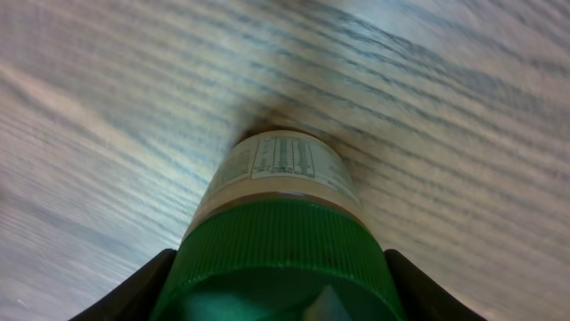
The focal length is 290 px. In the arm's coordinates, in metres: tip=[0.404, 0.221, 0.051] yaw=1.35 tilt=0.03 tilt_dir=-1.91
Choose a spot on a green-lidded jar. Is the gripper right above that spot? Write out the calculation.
Green-lidded jar: at (280, 259)
Where the gripper would land: (286, 183)
Gap right in the image ≈ 0.001 m
Gap up in the image ≈ 0.028 m (as if seen from straight overhead; perspective puts the point's pixel below the landing spot)
Image right, in the arm's axes = (cos(yaw), sin(yaw)) = (cos(1.35), sin(1.35)) = (0.219, 0.976)
Image up, in the arm's axes = (-sin(yaw), cos(yaw)) = (-0.976, 0.219)
Move = gap right × image right + gap up × image up = 0.001 × (0.219, 0.976) + 0.028 × (-0.976, 0.219) = (-0.027, 0.007) m
Target = tip + move = (0.404, 0.221) + (-0.027, 0.007) = (0.377, 0.228) m
Length of the move = √((-0.027)² + 0.007²) = 0.028 m
Lined up (within 0.02 m)? 0.028 ≥ 0.02, so no
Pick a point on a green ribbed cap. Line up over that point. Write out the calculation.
Green ribbed cap: at (278, 240)
Where the gripper would land: (286, 183)
Gap right in the image ≈ 0.001 m
Gap up in the image ≈ 0.029 m (as if seen from straight overhead; perspective puts the point's pixel below the landing spot)
Image right, in the arm's axes = (cos(yaw), sin(yaw)) = (cos(1.35), sin(1.35)) = (0.219, 0.976)
Image up, in the arm's axes = (-sin(yaw), cos(yaw)) = (-0.976, 0.219)
Move = gap right × image right + gap up × image up = 0.001 × (0.219, 0.976) + 0.029 × (-0.976, 0.219) = (-0.028, 0.007) m
Target = tip + move = (0.404, 0.221) + (-0.028, 0.007) = (0.376, 0.228) m
Length of the move = √((-0.028)² + 0.007²) = 0.029 m
Lined up before the move (within 0.02 m)? 0.029 ≥ 0.02, so no
